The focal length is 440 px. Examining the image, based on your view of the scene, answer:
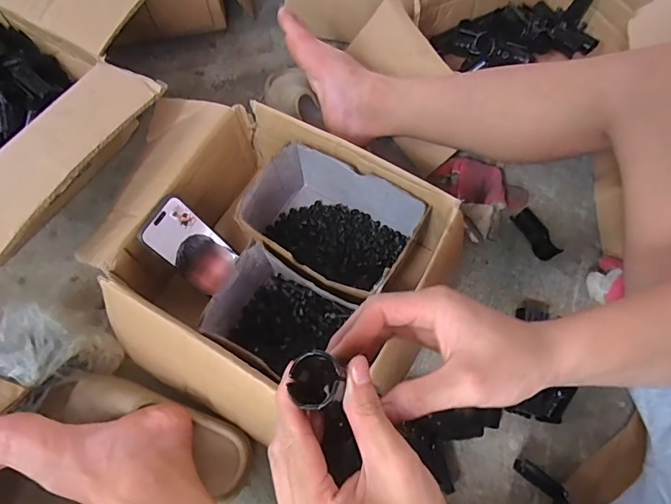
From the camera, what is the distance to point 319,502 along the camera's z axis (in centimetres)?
22.3

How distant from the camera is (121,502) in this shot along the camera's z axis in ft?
1.32

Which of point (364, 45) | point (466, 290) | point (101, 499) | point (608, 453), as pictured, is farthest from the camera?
point (364, 45)

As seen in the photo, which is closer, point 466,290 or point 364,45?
point 466,290

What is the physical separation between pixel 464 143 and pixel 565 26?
1.351 feet

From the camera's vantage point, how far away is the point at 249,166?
66.5 centimetres

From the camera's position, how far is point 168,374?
0.52 metres

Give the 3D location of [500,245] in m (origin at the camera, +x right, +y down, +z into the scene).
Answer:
(0.241, -0.010, 0.642)

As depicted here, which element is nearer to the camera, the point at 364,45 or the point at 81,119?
the point at 81,119

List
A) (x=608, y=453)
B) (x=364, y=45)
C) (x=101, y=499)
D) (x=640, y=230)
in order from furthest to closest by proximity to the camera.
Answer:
(x=364, y=45) → (x=608, y=453) → (x=640, y=230) → (x=101, y=499)

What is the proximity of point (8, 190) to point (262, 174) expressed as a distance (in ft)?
0.95

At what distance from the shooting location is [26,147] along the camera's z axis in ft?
1.76

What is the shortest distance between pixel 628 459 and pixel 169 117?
0.73m

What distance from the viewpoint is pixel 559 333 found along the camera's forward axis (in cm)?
28.9

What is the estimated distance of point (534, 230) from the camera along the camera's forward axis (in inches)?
25.37

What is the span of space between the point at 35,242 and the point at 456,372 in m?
0.65

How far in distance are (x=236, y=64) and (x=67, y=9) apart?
0.27 metres

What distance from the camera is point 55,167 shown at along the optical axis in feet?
1.67

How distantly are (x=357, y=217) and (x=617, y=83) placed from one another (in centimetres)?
34.3

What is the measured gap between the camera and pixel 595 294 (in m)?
0.60

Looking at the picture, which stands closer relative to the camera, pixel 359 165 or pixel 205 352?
pixel 205 352

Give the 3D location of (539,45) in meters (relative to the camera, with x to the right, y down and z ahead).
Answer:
(0.340, -0.345, 0.731)

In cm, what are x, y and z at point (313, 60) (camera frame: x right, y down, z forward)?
(-3.2, -27.9, 63.8)
